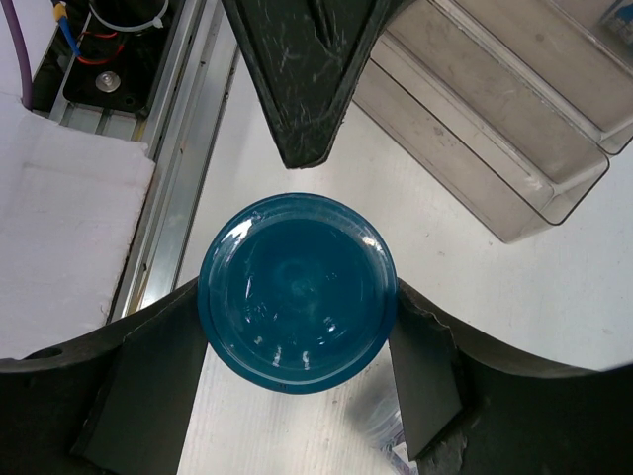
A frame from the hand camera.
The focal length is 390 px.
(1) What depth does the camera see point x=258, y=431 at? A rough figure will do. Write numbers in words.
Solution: twenty-eight centimetres
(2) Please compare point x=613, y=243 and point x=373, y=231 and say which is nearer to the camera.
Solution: point x=373, y=231
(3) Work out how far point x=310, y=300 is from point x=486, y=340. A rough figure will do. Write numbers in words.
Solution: six centimetres
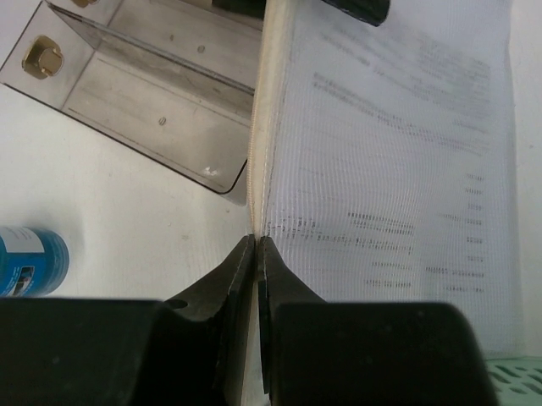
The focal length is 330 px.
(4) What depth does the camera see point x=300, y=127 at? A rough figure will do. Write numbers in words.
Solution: twenty centimetres
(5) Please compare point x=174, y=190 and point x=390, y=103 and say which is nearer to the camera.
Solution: point x=390, y=103
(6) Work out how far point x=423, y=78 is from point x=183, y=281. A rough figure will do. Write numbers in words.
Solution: twenty-six centimetres
